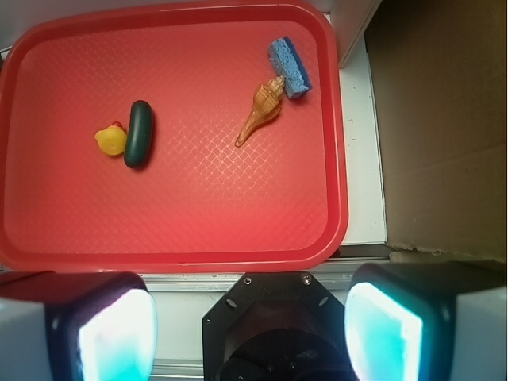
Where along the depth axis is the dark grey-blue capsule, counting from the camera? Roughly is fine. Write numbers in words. Twenty-eight centimetres
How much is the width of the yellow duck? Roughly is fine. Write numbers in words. Three centimetres
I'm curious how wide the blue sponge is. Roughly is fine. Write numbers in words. Three centimetres
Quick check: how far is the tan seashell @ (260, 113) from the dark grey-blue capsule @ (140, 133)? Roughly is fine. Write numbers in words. Thirteen centimetres
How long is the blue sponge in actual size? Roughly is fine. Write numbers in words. Seven centimetres
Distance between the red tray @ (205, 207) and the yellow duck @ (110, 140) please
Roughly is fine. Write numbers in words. Thirteen centimetres
